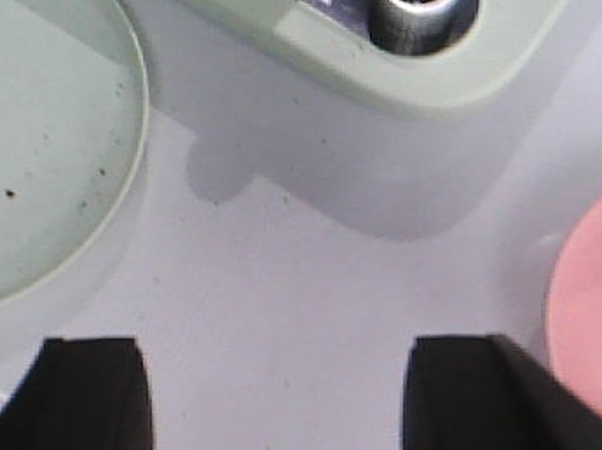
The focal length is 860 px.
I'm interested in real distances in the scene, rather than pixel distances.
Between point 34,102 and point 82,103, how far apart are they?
0.02 meters

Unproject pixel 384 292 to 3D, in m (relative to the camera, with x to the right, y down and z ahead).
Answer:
(0.036, 0.029, 0.374)

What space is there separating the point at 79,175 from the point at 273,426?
137 mm

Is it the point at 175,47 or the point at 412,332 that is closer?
the point at 412,332

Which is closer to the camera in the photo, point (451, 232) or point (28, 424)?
point (28, 424)

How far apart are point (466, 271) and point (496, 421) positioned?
0.930 feet

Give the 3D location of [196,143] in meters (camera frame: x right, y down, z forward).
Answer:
(-0.048, -0.037, 0.387)

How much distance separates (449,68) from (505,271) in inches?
3.77

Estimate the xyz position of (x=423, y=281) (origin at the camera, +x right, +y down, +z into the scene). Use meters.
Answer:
(0.052, 0.024, 0.375)

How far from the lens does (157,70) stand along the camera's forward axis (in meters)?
0.39

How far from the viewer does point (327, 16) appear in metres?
0.34

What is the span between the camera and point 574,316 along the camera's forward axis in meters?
0.35

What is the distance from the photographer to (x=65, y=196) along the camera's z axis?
0.38 m

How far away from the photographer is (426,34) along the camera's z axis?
0.33 meters

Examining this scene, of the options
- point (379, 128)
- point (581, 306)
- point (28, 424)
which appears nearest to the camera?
point (28, 424)

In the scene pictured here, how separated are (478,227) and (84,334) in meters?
0.18

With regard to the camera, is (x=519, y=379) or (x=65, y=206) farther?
(x=65, y=206)

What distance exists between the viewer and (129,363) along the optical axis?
0.11 metres

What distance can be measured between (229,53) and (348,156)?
0.07 m

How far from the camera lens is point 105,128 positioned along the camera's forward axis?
384mm

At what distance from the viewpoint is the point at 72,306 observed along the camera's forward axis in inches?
14.53

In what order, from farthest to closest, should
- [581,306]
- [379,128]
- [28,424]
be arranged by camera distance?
[379,128]
[581,306]
[28,424]

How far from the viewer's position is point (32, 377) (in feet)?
0.34
